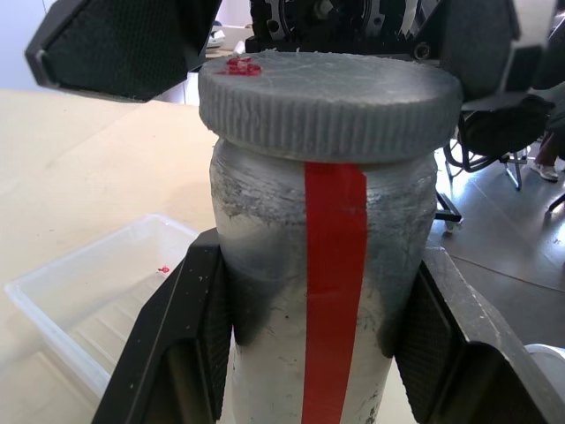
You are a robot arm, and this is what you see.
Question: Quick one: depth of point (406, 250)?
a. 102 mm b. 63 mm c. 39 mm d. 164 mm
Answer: b. 63 mm

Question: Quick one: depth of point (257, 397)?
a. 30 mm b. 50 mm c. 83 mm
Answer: c. 83 mm

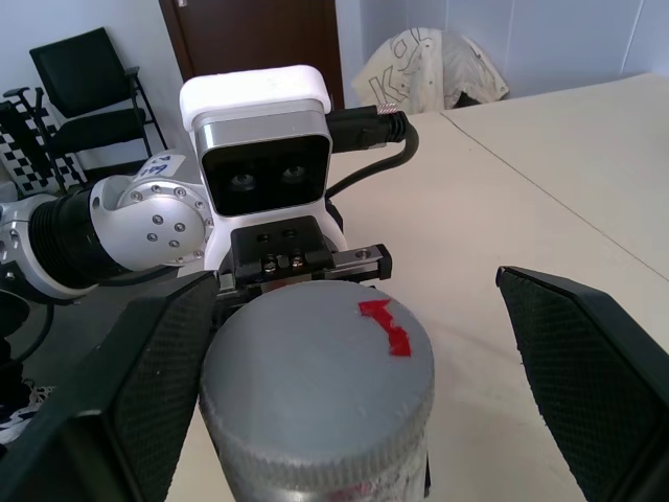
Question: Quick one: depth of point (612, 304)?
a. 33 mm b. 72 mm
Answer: b. 72 mm

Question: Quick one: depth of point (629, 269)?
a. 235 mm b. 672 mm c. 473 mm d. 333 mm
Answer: d. 333 mm

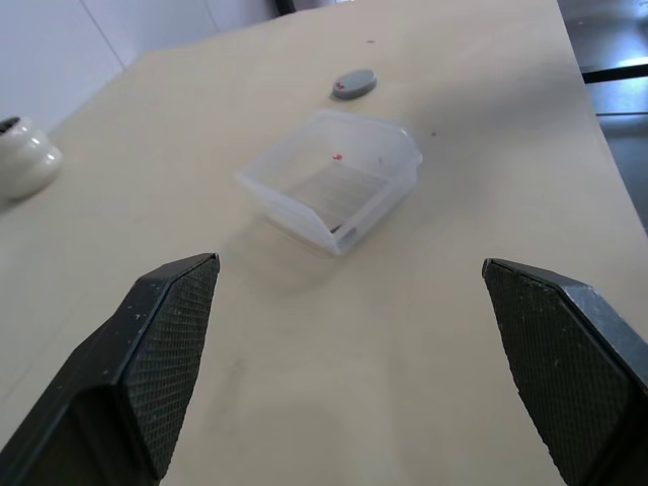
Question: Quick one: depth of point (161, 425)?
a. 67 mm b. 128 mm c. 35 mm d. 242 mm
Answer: a. 67 mm

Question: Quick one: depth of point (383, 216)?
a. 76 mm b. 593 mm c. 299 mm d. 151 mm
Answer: c. 299 mm

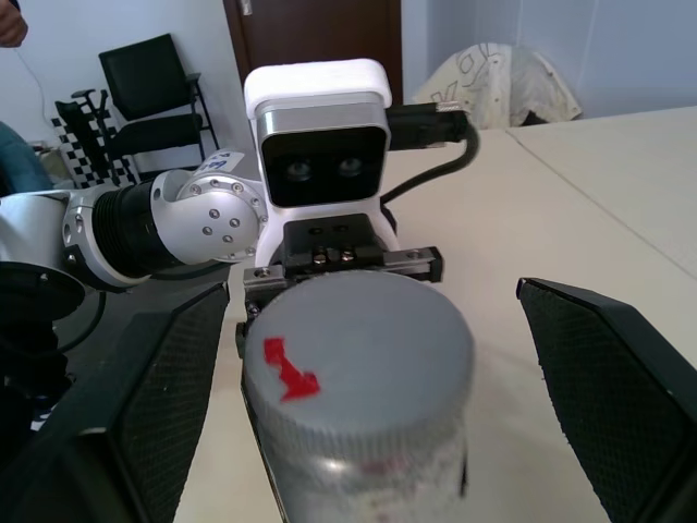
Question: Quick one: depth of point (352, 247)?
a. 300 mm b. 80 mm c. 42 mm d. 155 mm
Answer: d. 155 mm

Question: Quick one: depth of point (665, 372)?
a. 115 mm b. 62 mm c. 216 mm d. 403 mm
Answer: b. 62 mm

